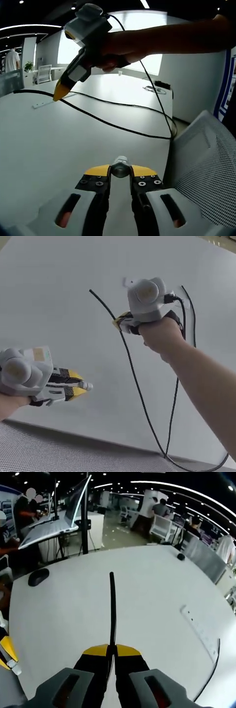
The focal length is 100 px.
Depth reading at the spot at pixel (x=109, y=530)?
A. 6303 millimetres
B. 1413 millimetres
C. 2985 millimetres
C.

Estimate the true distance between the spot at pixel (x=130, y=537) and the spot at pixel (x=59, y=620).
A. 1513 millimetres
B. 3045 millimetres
B.

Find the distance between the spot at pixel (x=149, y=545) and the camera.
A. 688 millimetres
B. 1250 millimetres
A.

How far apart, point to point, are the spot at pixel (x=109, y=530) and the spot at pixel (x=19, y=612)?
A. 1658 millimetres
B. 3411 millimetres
B.

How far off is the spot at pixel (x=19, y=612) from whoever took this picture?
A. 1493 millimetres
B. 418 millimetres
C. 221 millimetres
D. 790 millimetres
C.

